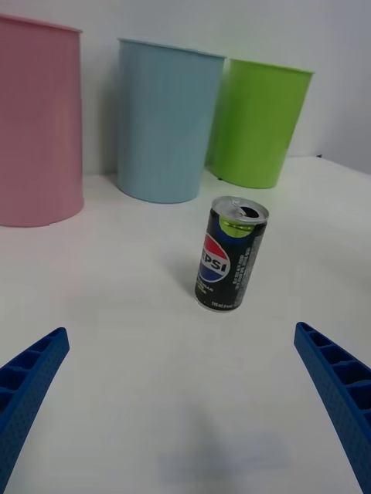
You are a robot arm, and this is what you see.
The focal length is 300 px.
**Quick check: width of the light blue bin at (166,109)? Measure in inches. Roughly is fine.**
about 6 inches

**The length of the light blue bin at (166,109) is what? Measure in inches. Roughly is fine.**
about 9 inches

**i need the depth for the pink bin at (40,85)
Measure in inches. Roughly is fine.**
about 13 inches

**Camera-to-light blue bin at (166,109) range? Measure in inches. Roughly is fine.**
about 17 inches

